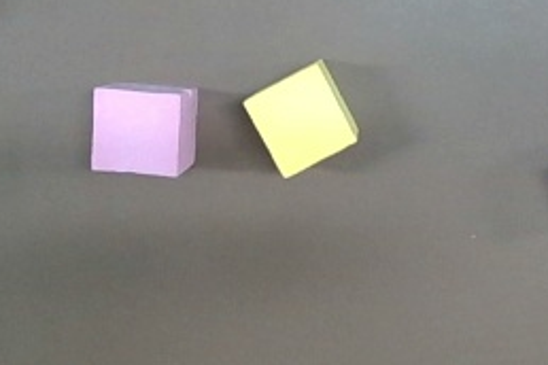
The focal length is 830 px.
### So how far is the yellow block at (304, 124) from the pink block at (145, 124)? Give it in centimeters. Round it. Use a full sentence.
Measured point to point, the yellow block at (304, 124) and the pink block at (145, 124) are 11 centimeters apart.

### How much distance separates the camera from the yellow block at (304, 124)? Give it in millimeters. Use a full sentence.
The camera is separated from the yellow block at (304, 124) by 576 millimeters.

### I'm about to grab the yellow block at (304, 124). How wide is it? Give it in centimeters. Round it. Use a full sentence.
The breadth of the yellow block at (304, 124) is about 6 centimeters.

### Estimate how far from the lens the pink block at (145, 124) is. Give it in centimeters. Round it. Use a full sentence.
Along the camera's viewing axis, the pink block at (145, 124) is 58 centimeters out.

